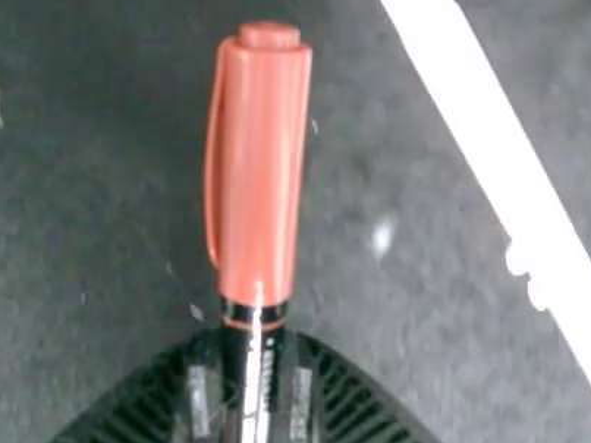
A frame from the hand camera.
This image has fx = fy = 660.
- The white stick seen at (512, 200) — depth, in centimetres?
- about 15.5 centimetres
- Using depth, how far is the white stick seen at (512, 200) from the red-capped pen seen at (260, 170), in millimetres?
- about 70 millimetres
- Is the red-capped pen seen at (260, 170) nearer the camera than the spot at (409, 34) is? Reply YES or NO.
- YES
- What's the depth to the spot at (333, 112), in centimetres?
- about 14.8 centimetres
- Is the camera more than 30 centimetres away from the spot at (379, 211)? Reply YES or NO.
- NO
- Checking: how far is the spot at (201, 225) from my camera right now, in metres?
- about 0.157 metres
